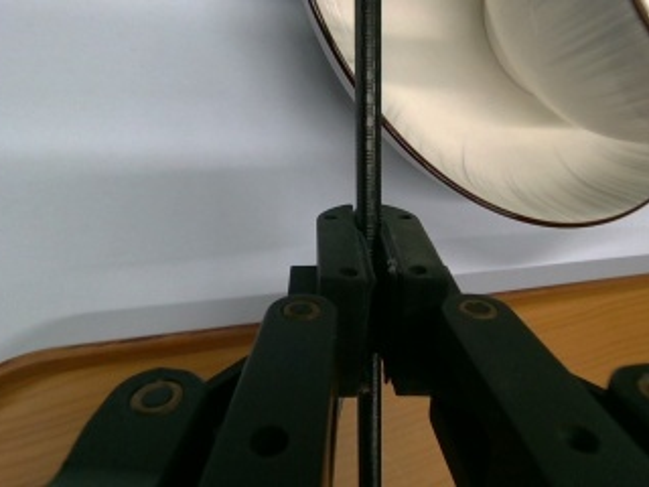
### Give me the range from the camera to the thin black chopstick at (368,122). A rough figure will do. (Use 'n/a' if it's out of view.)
3 inches

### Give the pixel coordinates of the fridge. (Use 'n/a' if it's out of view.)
n/a

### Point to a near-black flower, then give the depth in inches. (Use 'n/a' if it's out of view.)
n/a

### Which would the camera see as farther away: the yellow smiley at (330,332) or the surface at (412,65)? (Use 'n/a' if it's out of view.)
n/a

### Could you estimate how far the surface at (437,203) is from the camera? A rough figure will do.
6 inches

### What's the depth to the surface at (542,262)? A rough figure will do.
7 inches

